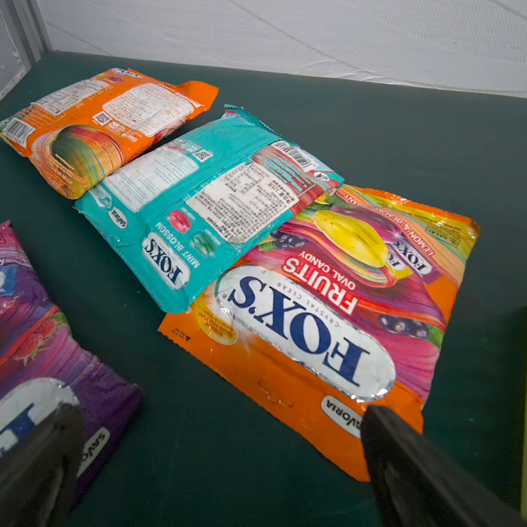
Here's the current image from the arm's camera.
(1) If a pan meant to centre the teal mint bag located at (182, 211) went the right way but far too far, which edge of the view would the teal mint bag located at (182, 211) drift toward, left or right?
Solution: right
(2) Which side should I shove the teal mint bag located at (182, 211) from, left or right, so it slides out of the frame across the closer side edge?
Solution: right
